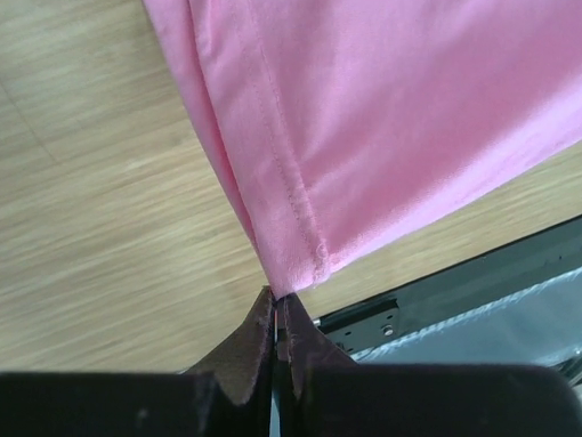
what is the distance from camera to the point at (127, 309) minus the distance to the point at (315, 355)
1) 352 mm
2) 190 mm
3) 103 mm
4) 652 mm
2
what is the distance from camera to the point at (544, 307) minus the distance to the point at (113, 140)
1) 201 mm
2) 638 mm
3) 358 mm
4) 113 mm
3
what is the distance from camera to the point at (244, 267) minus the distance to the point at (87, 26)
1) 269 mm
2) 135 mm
2
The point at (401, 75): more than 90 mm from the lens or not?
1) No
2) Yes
2
